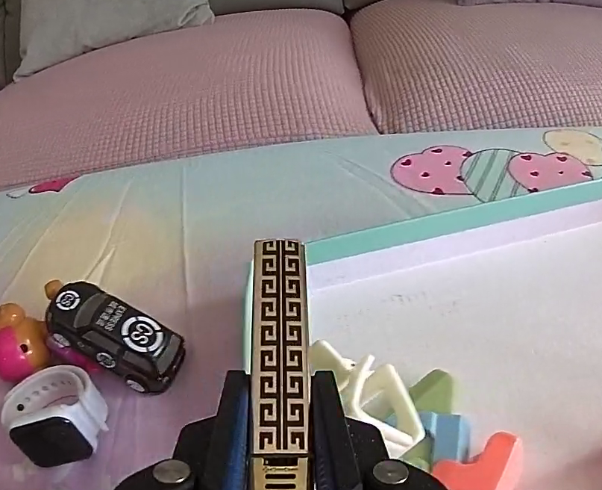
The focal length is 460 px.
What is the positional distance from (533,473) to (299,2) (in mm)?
867

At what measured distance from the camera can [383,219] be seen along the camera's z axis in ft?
0.898

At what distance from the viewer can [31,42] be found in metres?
0.699

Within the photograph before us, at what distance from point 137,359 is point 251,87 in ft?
1.185

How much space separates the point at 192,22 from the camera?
71.0 centimetres

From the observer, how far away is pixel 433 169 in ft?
0.998

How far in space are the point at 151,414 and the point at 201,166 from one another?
21.2cm

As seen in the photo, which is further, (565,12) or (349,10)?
(349,10)

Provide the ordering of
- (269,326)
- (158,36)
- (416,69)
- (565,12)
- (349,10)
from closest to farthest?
(269,326) → (416,69) → (565,12) → (158,36) → (349,10)

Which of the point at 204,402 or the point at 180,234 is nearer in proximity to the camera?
the point at 204,402

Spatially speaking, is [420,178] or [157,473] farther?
[420,178]

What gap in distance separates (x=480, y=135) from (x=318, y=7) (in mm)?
625

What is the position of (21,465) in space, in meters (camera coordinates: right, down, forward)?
(-0.140, 0.111, 0.181)

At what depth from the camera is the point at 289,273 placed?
0.431 ft

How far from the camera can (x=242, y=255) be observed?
0.269m

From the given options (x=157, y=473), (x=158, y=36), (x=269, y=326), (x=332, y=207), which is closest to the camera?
(x=157, y=473)

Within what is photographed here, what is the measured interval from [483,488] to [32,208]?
387 millimetres

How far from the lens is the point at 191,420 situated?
0.195 meters

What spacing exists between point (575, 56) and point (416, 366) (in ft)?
1.505

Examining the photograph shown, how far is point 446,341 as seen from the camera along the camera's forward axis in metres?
0.201

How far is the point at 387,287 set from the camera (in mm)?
229

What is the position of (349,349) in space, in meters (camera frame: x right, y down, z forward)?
(0.023, 0.048, 0.207)

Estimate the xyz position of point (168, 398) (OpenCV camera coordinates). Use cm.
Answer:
(-6.3, 7.3, 20.5)
